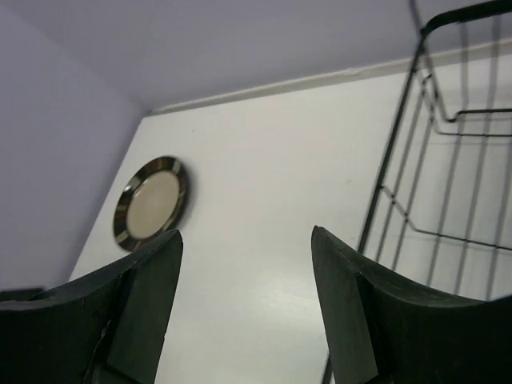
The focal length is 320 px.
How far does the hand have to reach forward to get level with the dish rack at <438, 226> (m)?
Estimated 0.128 m.
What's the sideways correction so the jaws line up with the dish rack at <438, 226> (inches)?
I'd say 8.7 in to the right.
